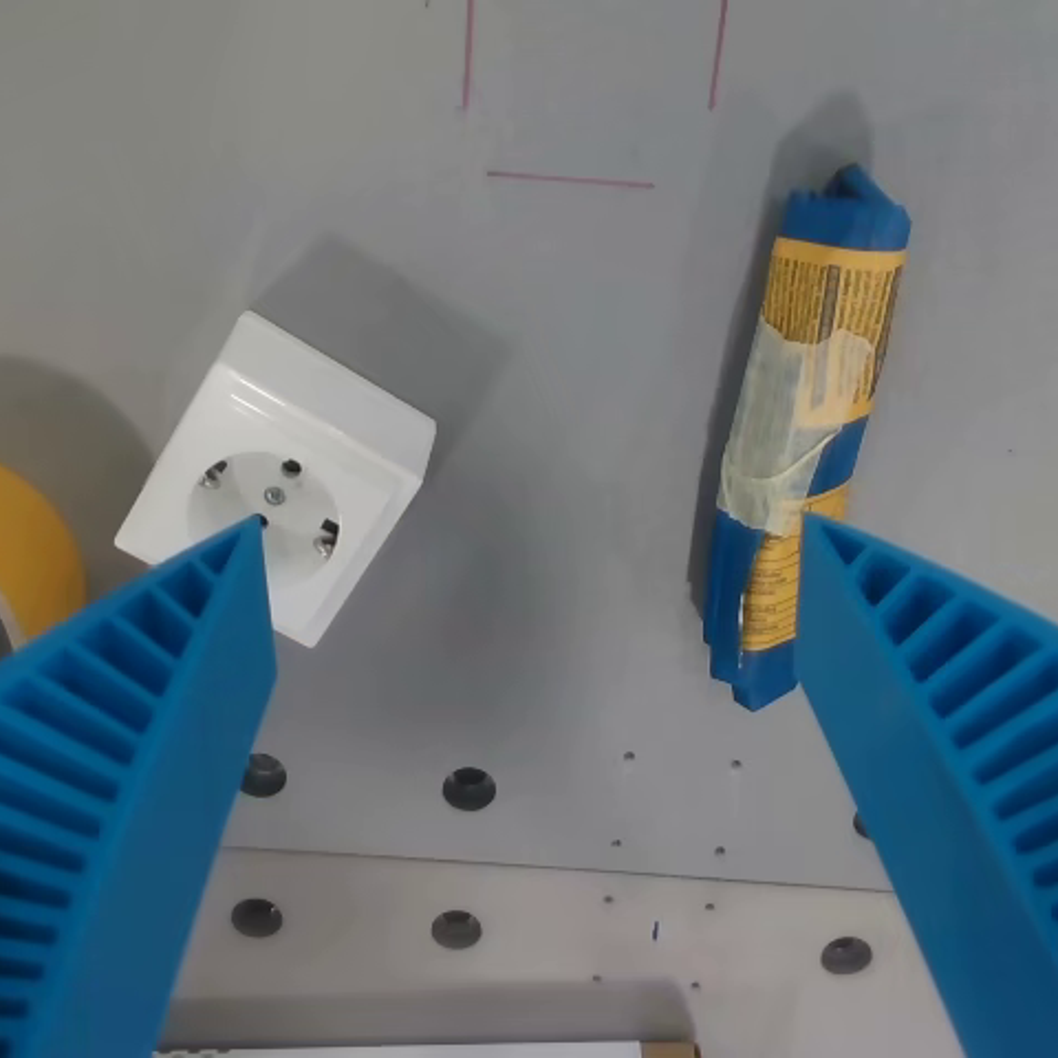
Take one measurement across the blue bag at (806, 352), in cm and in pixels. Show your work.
True size: about 15.1 cm
Opposite edges: (723, 682), (855, 163)
Size in pixels = sqrt((855 - 723)^2 + (682 - 163)^2) = 536 px
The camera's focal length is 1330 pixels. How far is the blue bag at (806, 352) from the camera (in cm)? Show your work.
Depth = focal length * true size / size in pixels = 1330 * 15.1 / 536 = 37.5 cm
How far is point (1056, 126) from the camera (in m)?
0.357
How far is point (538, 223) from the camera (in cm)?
36.7
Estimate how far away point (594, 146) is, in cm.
35.8
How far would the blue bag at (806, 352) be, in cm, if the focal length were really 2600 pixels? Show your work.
Depth = focal length * true size / size in pixels = 2600 * 15.1 / 536 = 73.2 cm
